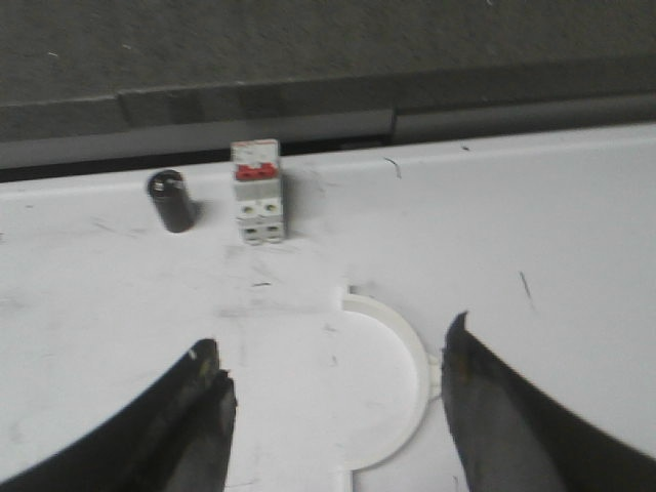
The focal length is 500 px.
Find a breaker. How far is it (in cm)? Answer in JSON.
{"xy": [256, 159], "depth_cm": 38.8}
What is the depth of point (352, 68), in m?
0.407
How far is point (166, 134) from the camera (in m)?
0.449
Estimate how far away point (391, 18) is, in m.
0.442
